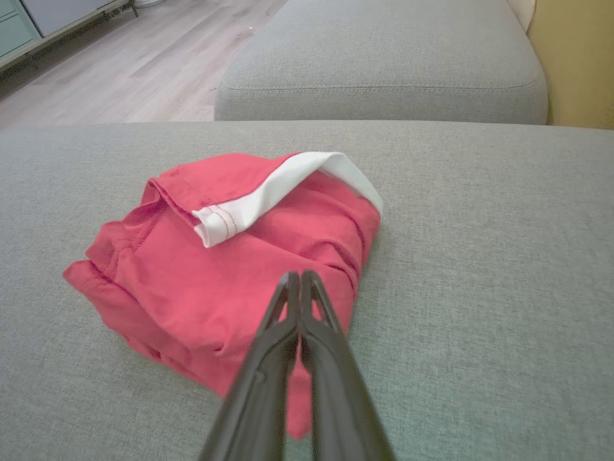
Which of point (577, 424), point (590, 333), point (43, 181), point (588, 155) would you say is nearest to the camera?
point (577, 424)

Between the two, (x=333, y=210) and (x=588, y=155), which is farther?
(x=588, y=155)

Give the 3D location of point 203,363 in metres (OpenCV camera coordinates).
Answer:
(-0.050, 0.064, 0.146)

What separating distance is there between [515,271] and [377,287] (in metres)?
0.088

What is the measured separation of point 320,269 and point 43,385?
0.623 feet

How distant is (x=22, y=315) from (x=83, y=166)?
194 millimetres

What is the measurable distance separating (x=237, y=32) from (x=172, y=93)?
0.787 metres

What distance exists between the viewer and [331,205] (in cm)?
18.9

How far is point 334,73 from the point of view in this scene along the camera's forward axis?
525 mm

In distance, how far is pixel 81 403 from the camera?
0.171 meters

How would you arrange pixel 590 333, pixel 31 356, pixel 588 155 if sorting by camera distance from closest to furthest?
pixel 590 333 < pixel 31 356 < pixel 588 155

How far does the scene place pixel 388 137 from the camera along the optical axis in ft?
1.085

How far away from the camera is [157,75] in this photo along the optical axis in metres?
1.627

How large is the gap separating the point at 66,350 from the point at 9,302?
0.082 meters

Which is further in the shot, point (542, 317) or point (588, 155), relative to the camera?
point (588, 155)

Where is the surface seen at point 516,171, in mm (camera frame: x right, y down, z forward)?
(174, -48, 269)

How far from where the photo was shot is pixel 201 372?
0.149 metres

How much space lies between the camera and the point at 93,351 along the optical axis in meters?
0.190

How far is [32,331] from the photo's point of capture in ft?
0.672

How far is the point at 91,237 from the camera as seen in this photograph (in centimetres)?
25.8

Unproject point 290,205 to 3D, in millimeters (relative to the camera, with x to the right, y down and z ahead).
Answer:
(-10, -14, 187)

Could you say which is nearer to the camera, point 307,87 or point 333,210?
point 333,210

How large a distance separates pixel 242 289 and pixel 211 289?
0.015m
